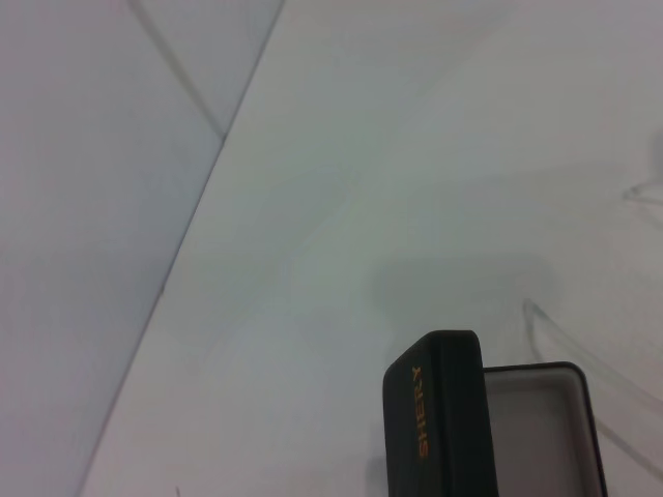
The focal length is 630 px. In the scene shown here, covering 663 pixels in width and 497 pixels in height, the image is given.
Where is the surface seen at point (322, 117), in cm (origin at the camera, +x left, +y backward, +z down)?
(0.2, -50.6, -10.7)

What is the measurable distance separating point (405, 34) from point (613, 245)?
0.858 ft

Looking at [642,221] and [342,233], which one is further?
[342,233]

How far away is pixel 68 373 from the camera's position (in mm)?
375

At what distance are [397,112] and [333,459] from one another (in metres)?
0.261

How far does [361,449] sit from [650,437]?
142mm

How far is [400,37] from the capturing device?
526mm

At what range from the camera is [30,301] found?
0.348 metres

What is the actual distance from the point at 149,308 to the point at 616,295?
297 millimetres

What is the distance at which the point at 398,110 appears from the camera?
480 mm

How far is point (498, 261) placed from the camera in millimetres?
378

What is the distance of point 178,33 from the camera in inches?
18.01

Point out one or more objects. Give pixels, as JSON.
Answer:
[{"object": "case", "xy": [430, 415]}]

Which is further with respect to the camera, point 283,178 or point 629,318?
point 283,178

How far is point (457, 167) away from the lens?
429 mm

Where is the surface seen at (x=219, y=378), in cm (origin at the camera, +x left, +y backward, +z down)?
(6.7, -40.4, 8.1)

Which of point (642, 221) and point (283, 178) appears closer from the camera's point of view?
point (642, 221)

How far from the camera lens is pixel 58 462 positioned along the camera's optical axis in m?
0.372
